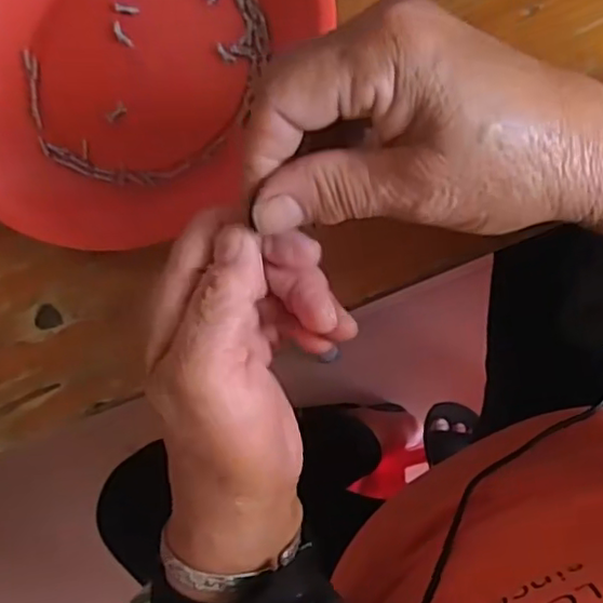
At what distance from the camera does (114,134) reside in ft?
1.15

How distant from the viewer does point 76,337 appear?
1.103 feet

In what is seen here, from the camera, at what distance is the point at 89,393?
0.33 metres

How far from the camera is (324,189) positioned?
227mm

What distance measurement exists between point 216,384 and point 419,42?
0.403 feet

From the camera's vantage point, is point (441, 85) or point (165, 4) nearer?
point (441, 85)

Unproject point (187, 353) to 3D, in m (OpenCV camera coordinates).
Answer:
(-0.037, 0.019, 0.225)

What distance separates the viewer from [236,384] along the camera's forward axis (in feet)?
0.74

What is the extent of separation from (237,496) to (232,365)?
0.157ft

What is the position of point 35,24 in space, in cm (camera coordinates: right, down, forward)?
(-13.2, -13.7, 37.3)

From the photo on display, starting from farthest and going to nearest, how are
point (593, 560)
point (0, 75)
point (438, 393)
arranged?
1. point (438, 393)
2. point (0, 75)
3. point (593, 560)

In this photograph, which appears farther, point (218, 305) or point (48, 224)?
point (48, 224)

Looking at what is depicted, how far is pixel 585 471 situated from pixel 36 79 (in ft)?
1.11

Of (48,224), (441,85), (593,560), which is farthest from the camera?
(48,224)

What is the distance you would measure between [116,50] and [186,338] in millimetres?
193

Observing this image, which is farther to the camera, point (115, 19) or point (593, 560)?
point (115, 19)

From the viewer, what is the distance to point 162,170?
341 mm

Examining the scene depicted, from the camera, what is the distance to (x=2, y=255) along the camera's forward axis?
1.141 feet

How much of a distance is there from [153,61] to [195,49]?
0.02 m

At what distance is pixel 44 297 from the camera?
1.126ft

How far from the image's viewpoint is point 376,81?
0.669 feet

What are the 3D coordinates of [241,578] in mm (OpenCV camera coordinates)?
(-23, 107, 244)

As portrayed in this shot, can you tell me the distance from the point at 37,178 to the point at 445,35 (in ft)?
0.73
